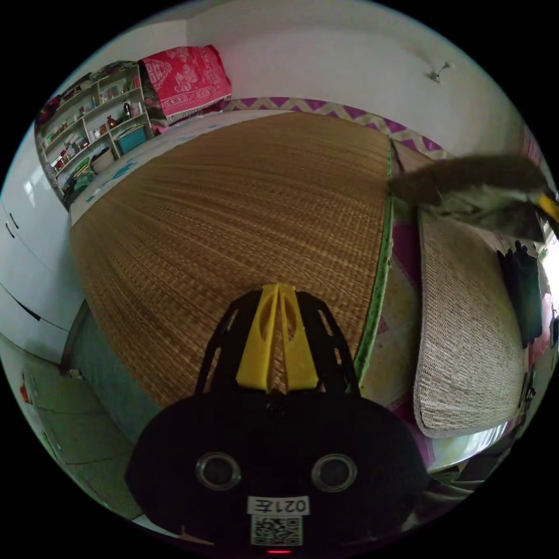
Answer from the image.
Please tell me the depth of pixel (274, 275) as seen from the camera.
Roughly 19.2 centimeters

